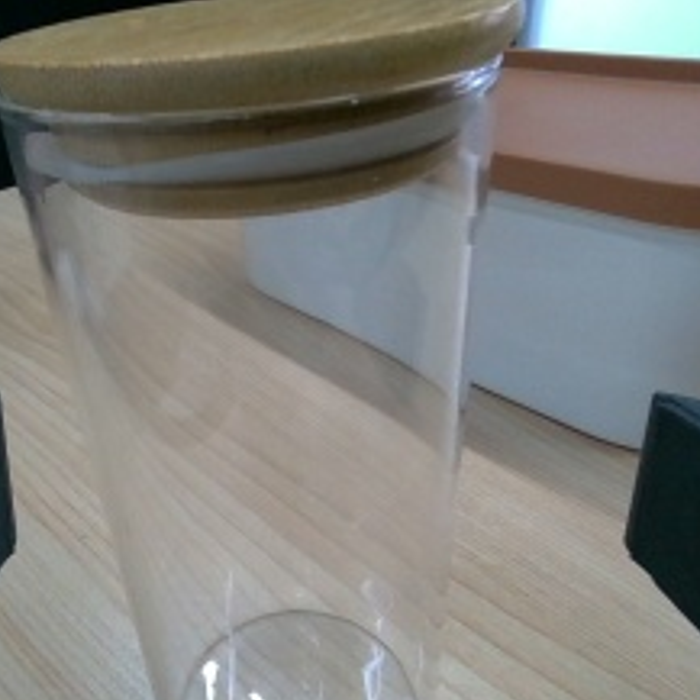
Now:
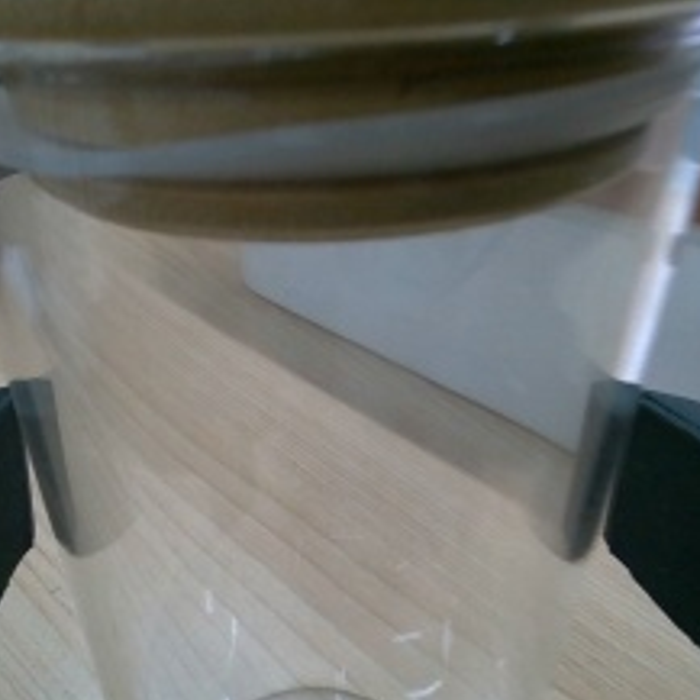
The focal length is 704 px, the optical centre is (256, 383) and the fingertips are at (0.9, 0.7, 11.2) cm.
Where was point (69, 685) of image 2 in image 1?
[94, 609]
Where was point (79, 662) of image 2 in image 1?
[102, 592]
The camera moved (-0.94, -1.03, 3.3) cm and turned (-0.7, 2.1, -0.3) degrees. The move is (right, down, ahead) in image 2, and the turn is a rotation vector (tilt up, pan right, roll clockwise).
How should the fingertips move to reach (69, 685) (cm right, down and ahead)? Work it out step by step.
Same point in image 1: (94, 609)
Lens distortion: small
Without the rotation = (94, 609) rotated by (0.7, -2.1, 0.3) degrees = (66, 601)
Parallax in y = 601 - 685 = -84 px
Pixels from centre = 601 - 383 = 218 px
Depth = (focal length · move down - pixels from centre · move ahead) / parallax = (704 · (-1.03) - 218 · 3.3) / (-84) = (-725.12 - 719.4) / (-84) = -1444.52 / (-84) = 17.2 cm
Right of the camera = (x - centre x) · depth / focal length = (69 - 256) · 17.2 / 704 = -4.6 cm
Down from the camera = (y - centre y) · depth / focal length = (685 - 383) · 17.2 / 704 = 7.4 cm
From the fingertips = (right, down, depth) - fingertips = (-4.6, 7.4, 17.2) - (0.9, 0.7, 11.2) = (-5.5, 6.7, 6.0) cm
Between the fingers? no
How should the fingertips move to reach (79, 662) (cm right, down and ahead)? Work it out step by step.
Same point in image 1: (102, 592)
Lens distortion: small
Without the rotation = (102, 592) rotated by (0.7, -2.1, 0.3) degrees = (74, 584)
Parallax in y = 584 - 662 = -78 px
Pixels from centre = 584 - 383 = 201 px
Depth = (focal length · move down - pixels from centre · move ahead) / parallax = (704 · (-1.03) - 201 · 3.3) / (-78) = (-725.12 - 663.3) / (-78) = -1388.42 / (-78) = 17.8 cm
Right of the camera = (x - centre x) · depth / focal length = (79 - 256) · 17.8 / 704 = -4.5 cm
Down from the camera = (y - centre y) · depth / focal length = (662 - 383) · 17.8 / 704 = 7.1 cm
From the fingertips = (right, down, depth) - fingertips = (-4.5, 7.1, 17.8) - (0.9, 0.7, 11.2) = (-5.4, 6.4, 6.6) cm
Between the fingers? no
